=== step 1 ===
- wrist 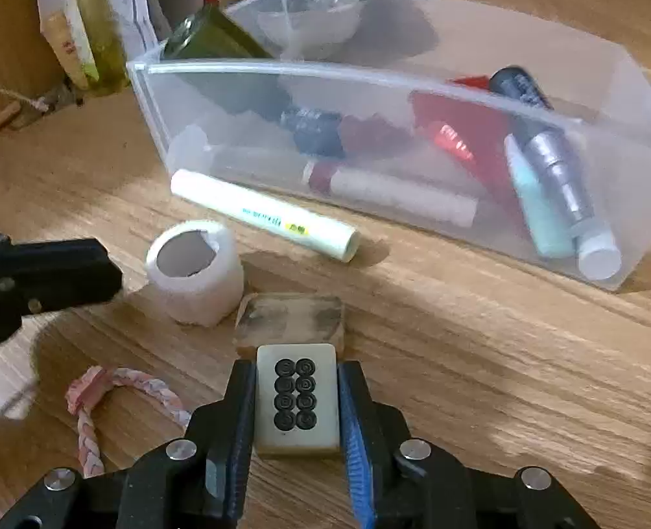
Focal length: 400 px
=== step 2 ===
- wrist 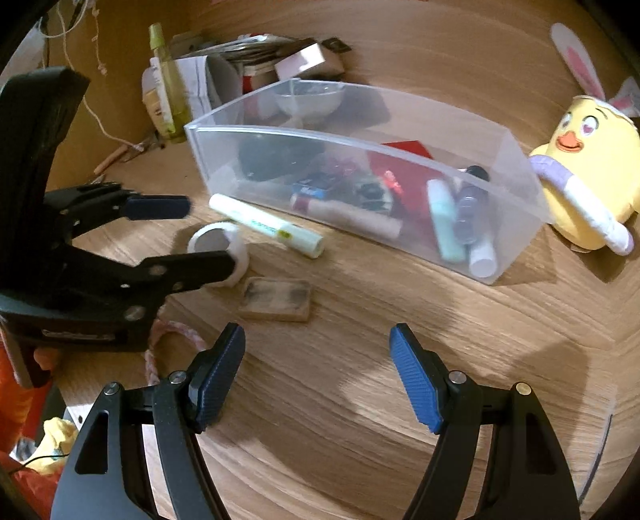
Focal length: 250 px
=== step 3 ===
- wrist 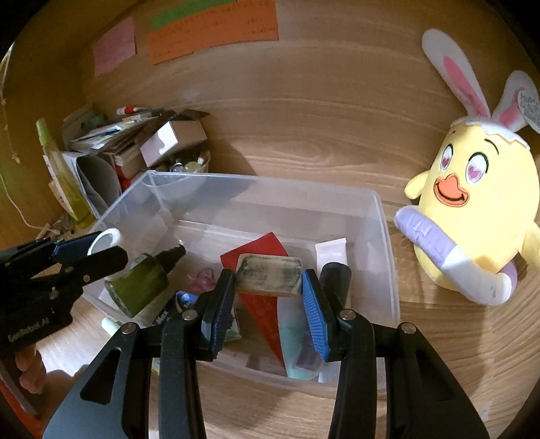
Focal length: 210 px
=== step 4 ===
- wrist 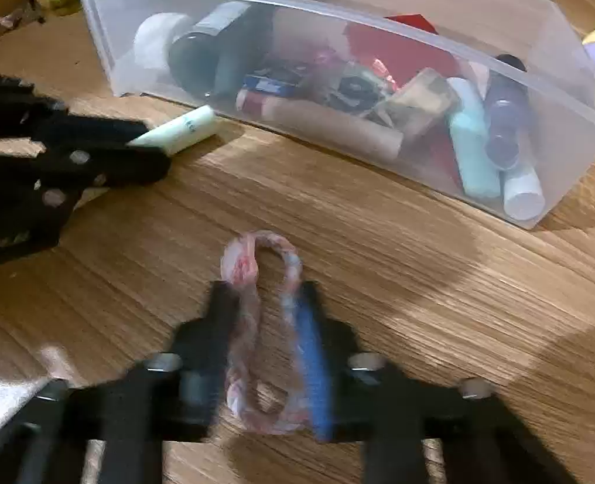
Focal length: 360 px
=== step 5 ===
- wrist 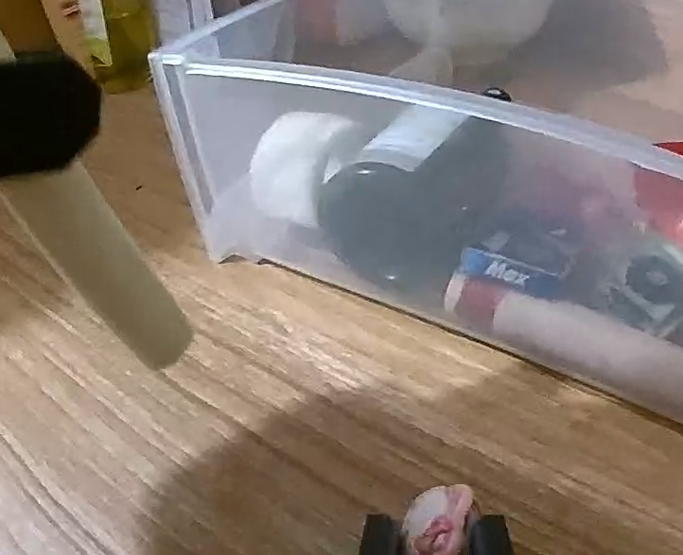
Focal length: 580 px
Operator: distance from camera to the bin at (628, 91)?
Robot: About 22.8 cm
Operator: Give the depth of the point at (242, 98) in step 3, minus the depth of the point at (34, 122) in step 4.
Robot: 11.8 cm
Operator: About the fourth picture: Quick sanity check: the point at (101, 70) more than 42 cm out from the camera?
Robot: No
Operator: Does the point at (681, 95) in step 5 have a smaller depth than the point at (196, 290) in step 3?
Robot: No
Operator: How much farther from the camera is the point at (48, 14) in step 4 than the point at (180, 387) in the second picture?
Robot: 20.5 cm
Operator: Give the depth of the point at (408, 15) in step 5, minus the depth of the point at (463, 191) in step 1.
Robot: 8.9 cm
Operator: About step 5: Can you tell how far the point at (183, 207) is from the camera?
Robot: About 23.3 cm
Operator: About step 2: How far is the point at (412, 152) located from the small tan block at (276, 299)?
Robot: About 17.8 cm
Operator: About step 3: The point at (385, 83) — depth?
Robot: About 16.6 cm
